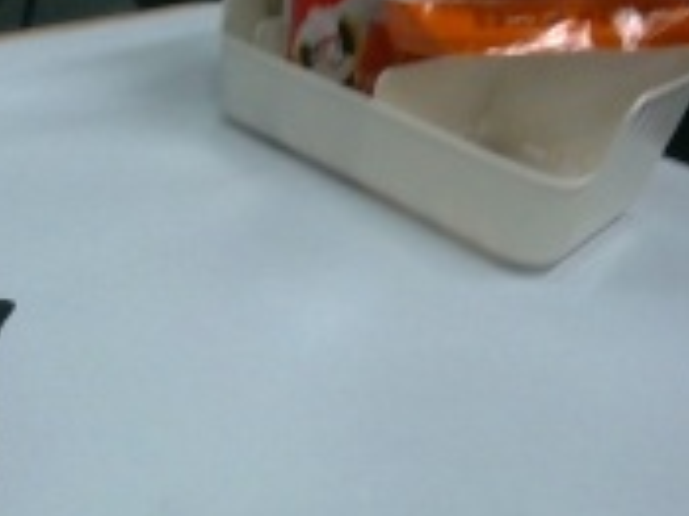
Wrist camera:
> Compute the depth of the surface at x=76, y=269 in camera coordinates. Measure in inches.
14 in or so.
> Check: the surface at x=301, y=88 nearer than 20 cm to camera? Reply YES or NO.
NO
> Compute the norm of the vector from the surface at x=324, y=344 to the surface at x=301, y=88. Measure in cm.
It comes to 16 cm.
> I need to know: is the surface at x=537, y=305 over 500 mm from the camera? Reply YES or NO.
NO
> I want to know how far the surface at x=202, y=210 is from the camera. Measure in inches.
I'd say 16 in.
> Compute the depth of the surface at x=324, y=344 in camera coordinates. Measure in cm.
Close to 33 cm.
